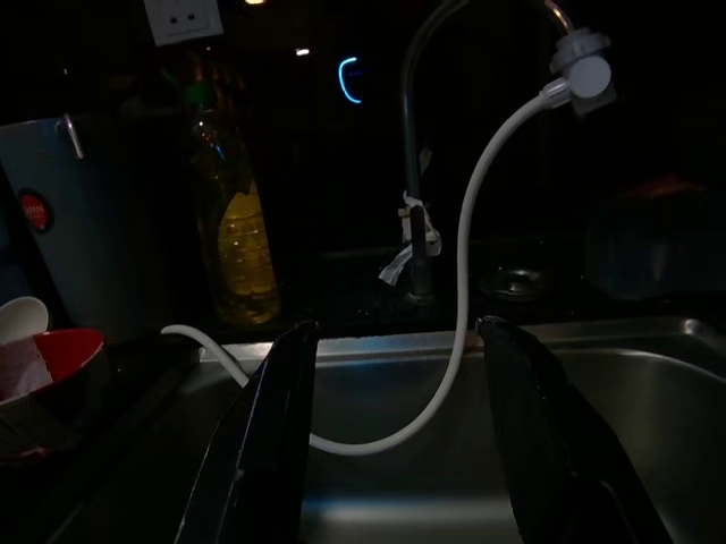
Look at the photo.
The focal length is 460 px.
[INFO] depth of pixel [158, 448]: 16 inches
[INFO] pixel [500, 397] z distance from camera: 4 inches
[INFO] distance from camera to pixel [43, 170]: 17 inches
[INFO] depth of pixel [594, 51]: 13 inches
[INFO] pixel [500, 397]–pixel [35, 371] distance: 17 inches
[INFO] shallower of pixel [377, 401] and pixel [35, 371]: Pixel [35, 371]
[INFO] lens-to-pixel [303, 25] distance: 20 inches
